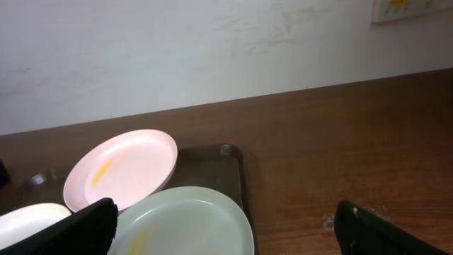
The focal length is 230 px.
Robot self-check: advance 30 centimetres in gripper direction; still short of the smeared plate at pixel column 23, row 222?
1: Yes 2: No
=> 2: No
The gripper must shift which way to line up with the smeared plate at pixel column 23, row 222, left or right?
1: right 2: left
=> 2: left
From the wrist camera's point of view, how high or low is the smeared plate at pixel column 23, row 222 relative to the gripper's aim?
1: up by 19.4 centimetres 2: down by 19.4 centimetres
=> 2: down by 19.4 centimetres
